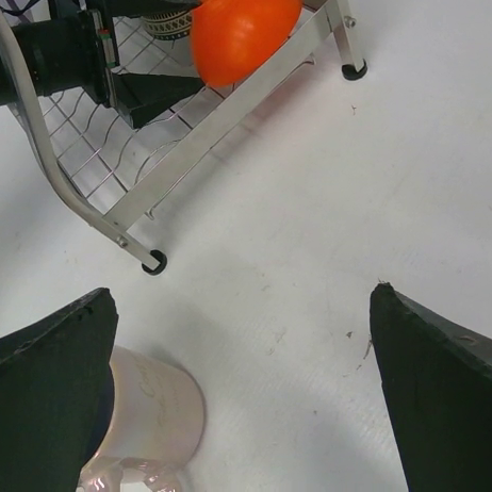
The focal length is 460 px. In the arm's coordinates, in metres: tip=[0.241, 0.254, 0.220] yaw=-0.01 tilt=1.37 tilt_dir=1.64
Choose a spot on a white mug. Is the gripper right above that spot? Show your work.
White mug: at (149, 444)
Going straight down, the gripper lands at: (354, 390)
Offset right in the picture ≈ -0.116 m
Offset up in the picture ≈ -0.035 m
Picture right, in the arm's axes = (cos(yaw), sin(yaw)) = (cos(-0.01), sin(-0.01)) = (1.000, -0.010)
Picture up, in the arm's axes = (-sin(yaw), cos(yaw)) = (0.010, 1.000)
Move = offset right · picture right + offset up · picture up = -0.116 · (1.000, -0.010) + (-0.035) · (0.010, 1.000) = (-0.116, -0.034) m
Goal = tip + move = (0.241, 0.254) + (-0.116, -0.034) = (0.125, 0.220) m
Distance to move = √((-0.116)² + (-0.034)²) = 0.121 m
Lined up (within 0.02 m)? 0.121 ≥ 0.02, so no
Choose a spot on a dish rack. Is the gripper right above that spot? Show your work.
Dish rack: at (124, 164)
Going straight down, the gripper lands at: (354, 390)
Offset right in the picture ≈ -0.203 m
Offset up in the picture ≈ 0.232 m
Picture right, in the arm's axes = (cos(yaw), sin(yaw)) = (cos(-0.01), sin(-0.01)) = (1.000, -0.010)
Picture up, in the arm's axes = (-sin(yaw), cos(yaw)) = (0.010, 1.000)
Move = offset right · picture right + offset up · picture up = -0.203 · (1.000, -0.010) + 0.232 · (0.010, 1.000) = (-0.201, 0.234) m
Goal = tip + move = (0.241, 0.254) + (-0.201, 0.234) = (0.040, 0.488) m
Distance to move = √((-0.201)² + 0.234²) = 0.308 m
Lined up (within 0.02 m)? 0.308 ≥ 0.02, so no
